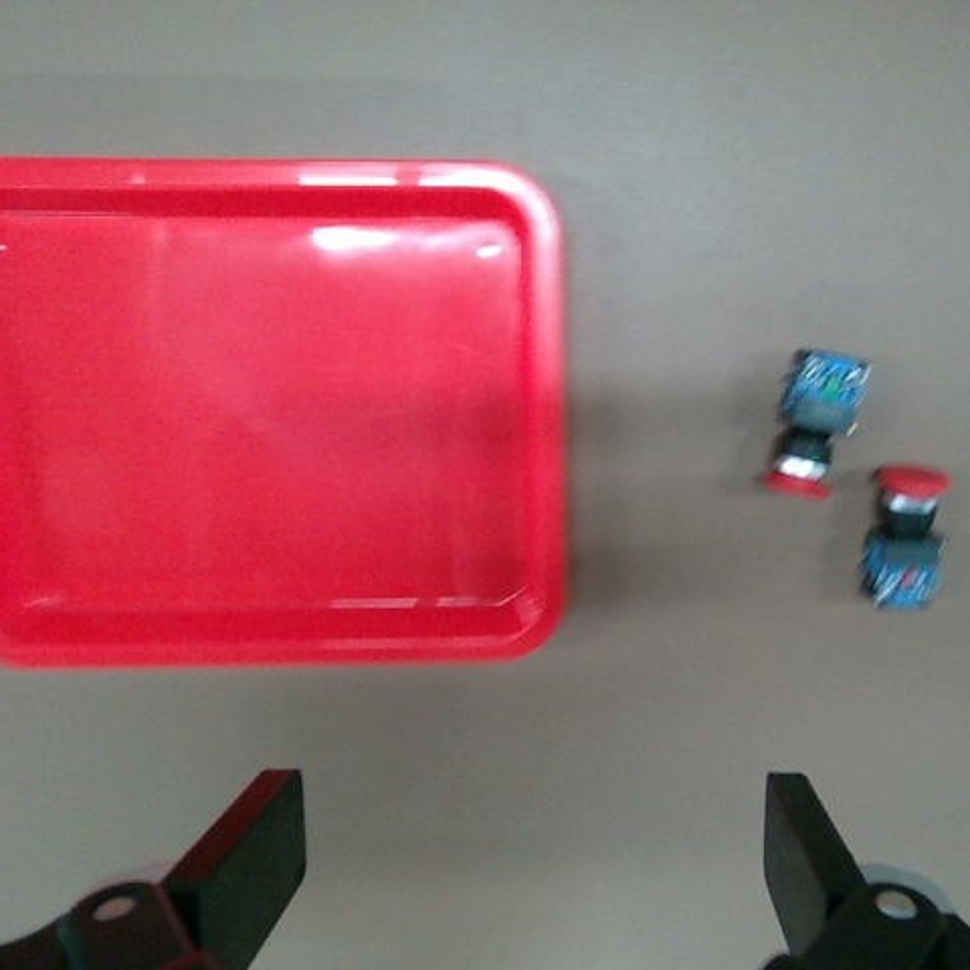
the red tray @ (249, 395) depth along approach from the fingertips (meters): 0.271
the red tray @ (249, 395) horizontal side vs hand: left
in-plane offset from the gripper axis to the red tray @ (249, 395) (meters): 0.174 to the left, 0.093 up
